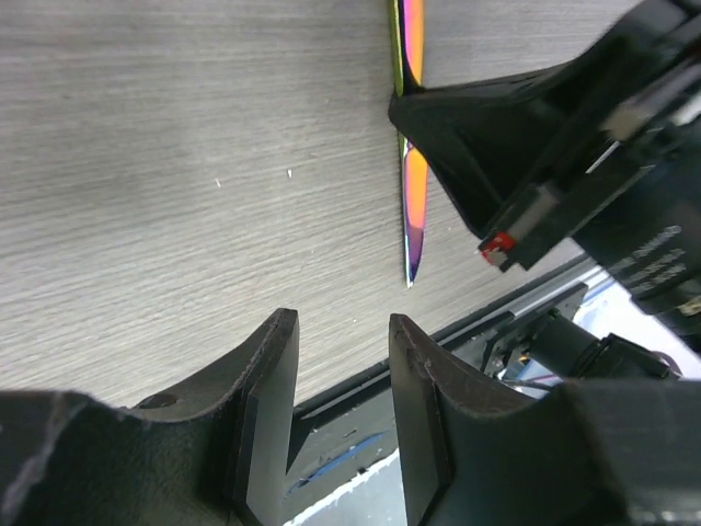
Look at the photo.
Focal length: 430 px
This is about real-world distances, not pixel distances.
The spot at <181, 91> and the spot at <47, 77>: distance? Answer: 40 millimetres.
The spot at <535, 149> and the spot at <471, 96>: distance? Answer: 35 millimetres.
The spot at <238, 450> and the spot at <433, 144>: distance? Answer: 168 millimetres.
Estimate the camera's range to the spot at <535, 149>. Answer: 158 millimetres.
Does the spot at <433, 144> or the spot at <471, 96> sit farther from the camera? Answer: The spot at <433, 144>.
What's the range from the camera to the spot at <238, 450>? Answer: 70 millimetres.
